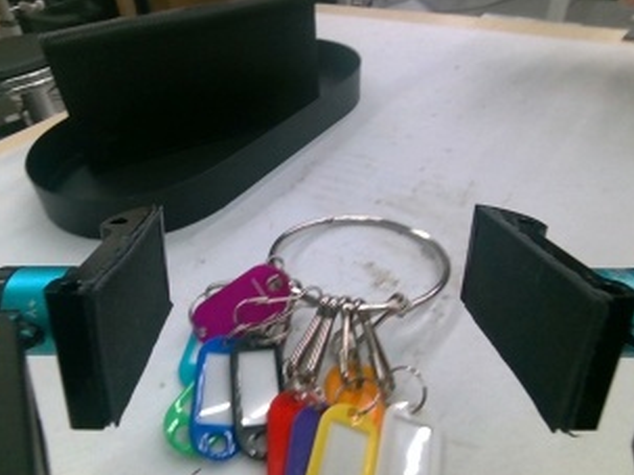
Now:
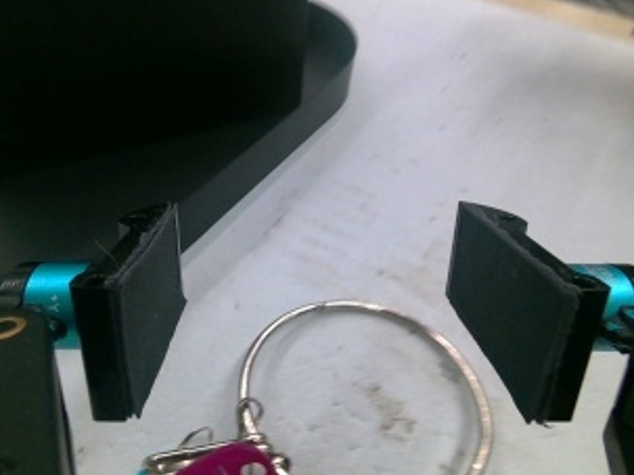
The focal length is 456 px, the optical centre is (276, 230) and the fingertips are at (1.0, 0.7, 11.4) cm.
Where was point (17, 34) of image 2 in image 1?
[123, 67]
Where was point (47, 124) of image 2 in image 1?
[140, 129]
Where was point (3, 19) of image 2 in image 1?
[115, 58]
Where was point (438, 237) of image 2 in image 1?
[425, 179]
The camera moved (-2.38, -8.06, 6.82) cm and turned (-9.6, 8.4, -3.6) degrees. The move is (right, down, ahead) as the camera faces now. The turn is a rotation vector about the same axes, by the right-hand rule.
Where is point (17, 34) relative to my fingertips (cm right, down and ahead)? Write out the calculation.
Same point in image 1: (123, 67)
Lens distortion: small
Corrected for the turn = (123, 67) rotated by (9.6, -8.4, 3.6) degrees = (42, -54)
Shift in y = -54 - 34 = -88 px
Pixels from centre = -54 - 230 = -284 px
Depth = (focal length · move down - pixels from centre · move ahead) / shift = (456 · (-8.06) - (-284) · 6.82) / (-88) = (-3675.36 - (-1936.88)) / (-88) = -1738.48 / (-88) = 19.8 cm
Right of the camera ≈ -11.4 cm
Down from the camera ≈ -8.6 cm
From the fingertips = (right, down, depth) - fingertips = (-11.4, -8.6, 19.8) - (1.0, 0.7, 11.4) = (-12.4, -9.3, 8.4) cm
Is that point where the fingertips would close? no
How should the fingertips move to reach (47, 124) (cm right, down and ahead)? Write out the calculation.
Same point in image 1: (140, 129)
Lens distortion: small
Corrected for the turn = (140, 129) rotated by (9.6, -8.4, 3.6) degrees = (63, 24)
Shift in y = 24 - 124 = -100 px
Pixels from centre = 24 - 230 = -206 px
Depth = (focal length · move down - pixels from centre · move ahead) / shift = (456 · (-8.06) - (-206) · 6.82) / (-100) = (-3675.36 - (-1404.92)) / (-100) = -2270.44 / (-100) = 22.7 cm
Right of the camera = (x - centre x) · depth / focal length = (47 - 276) · 22.7 / 456 = -11.4 cm
Down from the camera = (y - centre y) · depth / focal length = (124 - 230) · 22.7 / 456 = -5.3 cm
From the fingertips = (right, down, depth) - fingertips = (-11.4, -5.3, 22.7) - (1.0, 0.7, 11.4) = (-12.4, -6.0, 11.3) cm
Is that point where the fingertips would close? no
